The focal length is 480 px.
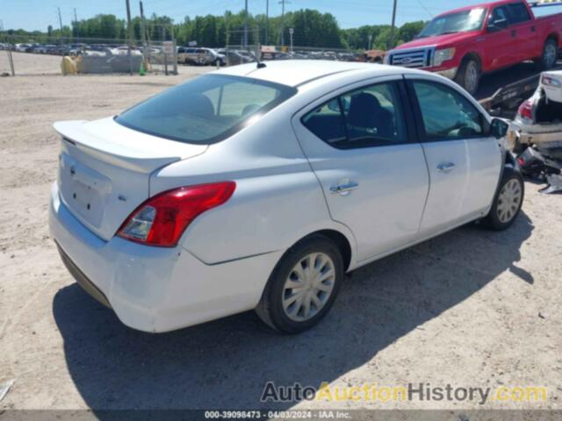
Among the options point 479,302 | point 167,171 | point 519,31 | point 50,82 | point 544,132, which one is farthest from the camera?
point 50,82

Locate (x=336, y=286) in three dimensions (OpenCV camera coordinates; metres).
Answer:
(0.39, 0.52, 3.31)

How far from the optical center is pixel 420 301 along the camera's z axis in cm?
367

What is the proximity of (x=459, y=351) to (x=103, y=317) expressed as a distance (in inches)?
95.1

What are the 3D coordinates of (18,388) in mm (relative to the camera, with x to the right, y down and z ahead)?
(-1463, 997, 2676)

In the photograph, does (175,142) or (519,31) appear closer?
(175,142)

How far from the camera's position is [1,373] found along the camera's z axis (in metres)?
2.80

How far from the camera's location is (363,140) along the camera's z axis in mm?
3336

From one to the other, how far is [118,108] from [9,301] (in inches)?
416

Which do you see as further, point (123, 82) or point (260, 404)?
point (123, 82)

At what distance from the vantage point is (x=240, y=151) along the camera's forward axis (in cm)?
272

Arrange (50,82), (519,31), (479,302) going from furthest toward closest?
(50,82) → (519,31) → (479,302)

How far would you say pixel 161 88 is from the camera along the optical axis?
2041cm

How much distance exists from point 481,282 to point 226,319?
6.96 ft

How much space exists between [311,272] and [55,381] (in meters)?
1.63

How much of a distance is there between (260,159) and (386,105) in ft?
4.28

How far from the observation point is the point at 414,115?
144 inches

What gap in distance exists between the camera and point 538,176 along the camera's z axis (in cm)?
685

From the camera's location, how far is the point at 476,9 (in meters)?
10.2

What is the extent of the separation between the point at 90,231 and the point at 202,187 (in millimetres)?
795

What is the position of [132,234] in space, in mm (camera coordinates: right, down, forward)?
(-778, 126, 2506)

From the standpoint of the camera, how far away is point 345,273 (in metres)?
3.49

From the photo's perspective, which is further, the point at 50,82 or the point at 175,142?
the point at 50,82
